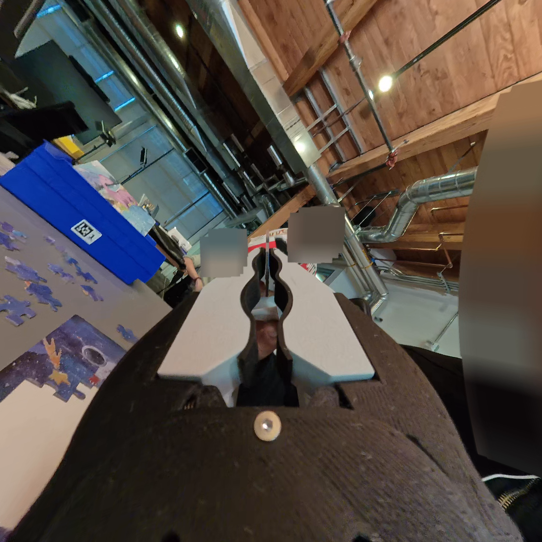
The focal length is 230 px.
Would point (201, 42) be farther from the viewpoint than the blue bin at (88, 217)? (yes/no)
yes
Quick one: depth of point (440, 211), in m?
Roughly 2.668 m.
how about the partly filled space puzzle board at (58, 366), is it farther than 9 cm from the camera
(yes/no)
yes
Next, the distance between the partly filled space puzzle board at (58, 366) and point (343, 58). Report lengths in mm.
That's roughly 3288 mm.
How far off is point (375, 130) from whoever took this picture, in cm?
Maybe 265.5 cm.
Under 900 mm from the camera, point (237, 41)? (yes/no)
no
